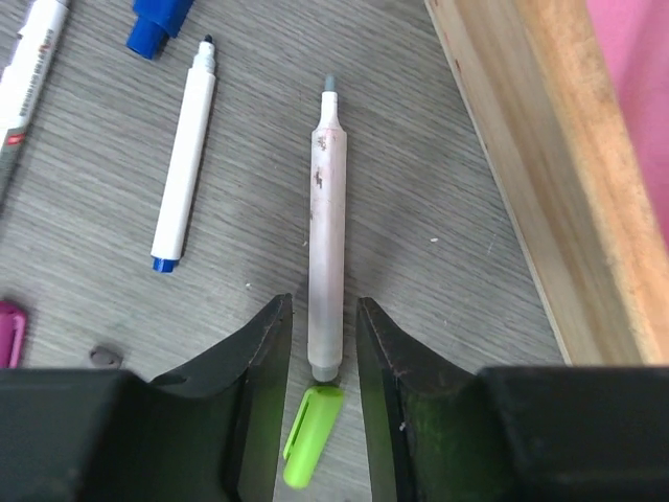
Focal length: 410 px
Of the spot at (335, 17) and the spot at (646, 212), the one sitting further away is the spot at (335, 17).
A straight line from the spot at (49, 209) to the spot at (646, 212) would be 0.194 m long.
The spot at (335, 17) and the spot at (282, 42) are 0.021 m apart.
